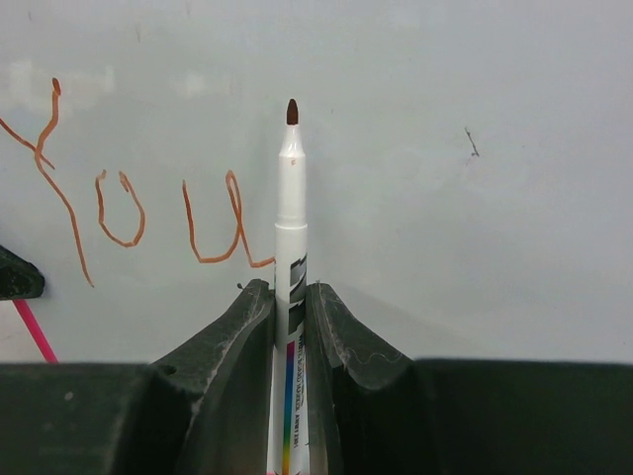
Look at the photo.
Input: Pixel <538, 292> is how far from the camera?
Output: In this image, the depth of pixel <538, 292> is roughly 174 millimetres.
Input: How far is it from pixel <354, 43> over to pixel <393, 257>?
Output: The distance from pixel <354, 43> to pixel <393, 257> is 79 millimetres.
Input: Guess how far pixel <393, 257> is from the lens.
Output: Along the camera's viewing axis, pixel <393, 257> is 165 millimetres out.
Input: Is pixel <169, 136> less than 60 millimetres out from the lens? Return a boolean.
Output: false
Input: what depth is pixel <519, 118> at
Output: From the viewpoint of this photo, pixel <519, 118> is 133 millimetres away.
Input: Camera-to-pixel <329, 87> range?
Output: Pixel <329, 87> sits 128 millimetres from the camera.
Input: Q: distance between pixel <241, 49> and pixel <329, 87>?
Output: The vector from pixel <241, 49> to pixel <329, 87> has a length of 28 millimetres.
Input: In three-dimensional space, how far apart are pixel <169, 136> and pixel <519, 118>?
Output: The straight-line distance between pixel <169, 136> and pixel <519, 118> is 110 millimetres.
